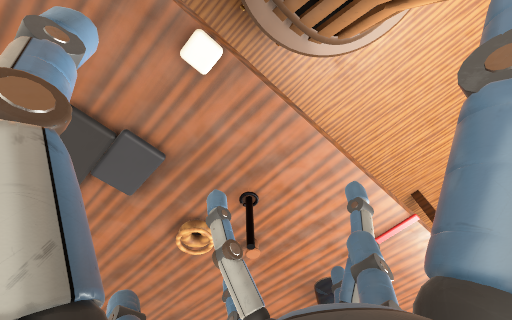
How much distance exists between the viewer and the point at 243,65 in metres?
0.450

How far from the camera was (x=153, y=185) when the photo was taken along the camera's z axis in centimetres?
57.6

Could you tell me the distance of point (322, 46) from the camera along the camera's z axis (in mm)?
889

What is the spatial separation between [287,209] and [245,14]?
81.8 centimetres

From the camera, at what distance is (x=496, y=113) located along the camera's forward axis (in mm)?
60

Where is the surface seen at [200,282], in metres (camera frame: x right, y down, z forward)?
(-0.154, 0.340, 0.771)

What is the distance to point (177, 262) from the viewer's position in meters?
0.718

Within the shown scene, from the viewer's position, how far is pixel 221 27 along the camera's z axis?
3.603 ft

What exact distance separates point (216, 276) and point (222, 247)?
1.830 ft

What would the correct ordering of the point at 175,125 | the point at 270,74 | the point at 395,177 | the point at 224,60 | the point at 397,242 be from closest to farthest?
the point at 224,60 < the point at 175,125 < the point at 397,242 < the point at 270,74 < the point at 395,177

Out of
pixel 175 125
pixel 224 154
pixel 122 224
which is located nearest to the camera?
pixel 175 125

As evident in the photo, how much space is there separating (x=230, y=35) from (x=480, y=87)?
3.821ft

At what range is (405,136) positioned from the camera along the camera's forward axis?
141.8cm

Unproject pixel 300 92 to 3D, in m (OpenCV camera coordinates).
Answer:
(0.202, -0.307, 1.262)

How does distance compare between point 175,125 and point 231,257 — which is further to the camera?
point 175,125

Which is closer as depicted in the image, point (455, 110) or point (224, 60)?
point (224, 60)

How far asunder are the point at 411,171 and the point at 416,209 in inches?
12.59

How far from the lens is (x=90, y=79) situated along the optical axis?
0.451 m

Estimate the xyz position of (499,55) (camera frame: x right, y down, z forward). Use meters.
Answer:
(0.060, -0.026, 0.068)

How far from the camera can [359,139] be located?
1415mm

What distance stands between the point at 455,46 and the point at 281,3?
2.873 feet

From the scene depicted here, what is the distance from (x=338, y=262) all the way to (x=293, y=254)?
0.132 metres

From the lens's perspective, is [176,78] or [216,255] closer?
[216,255]
